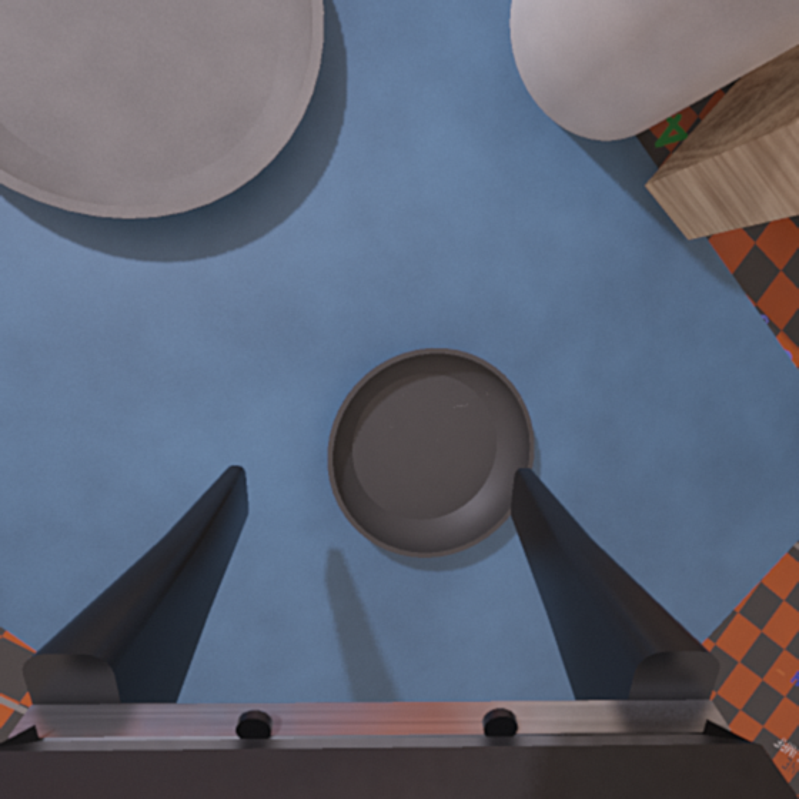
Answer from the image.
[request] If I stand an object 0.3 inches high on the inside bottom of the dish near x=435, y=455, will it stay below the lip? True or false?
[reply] true
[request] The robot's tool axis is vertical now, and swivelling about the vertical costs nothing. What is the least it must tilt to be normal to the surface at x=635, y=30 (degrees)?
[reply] approx. 90°
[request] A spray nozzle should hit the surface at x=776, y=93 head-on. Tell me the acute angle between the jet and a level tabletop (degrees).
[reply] approx. 0°
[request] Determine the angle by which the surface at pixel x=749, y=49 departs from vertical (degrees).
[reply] approx. 0°
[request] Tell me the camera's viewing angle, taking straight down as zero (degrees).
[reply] approx. 14°
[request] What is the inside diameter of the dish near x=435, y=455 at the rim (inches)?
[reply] approx. 3.1 inches
